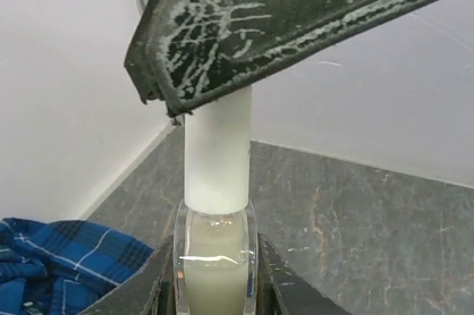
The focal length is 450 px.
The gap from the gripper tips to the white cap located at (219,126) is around 2.3in.
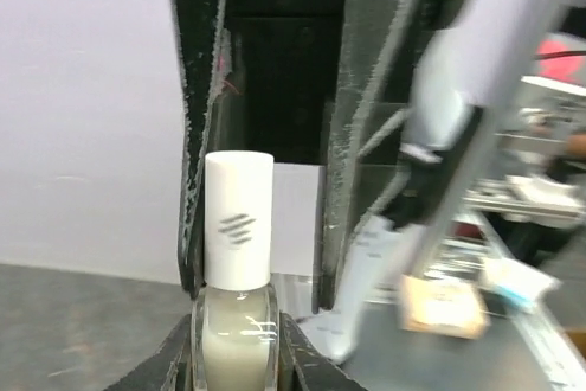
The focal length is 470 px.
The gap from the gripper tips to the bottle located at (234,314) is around 1.7in.
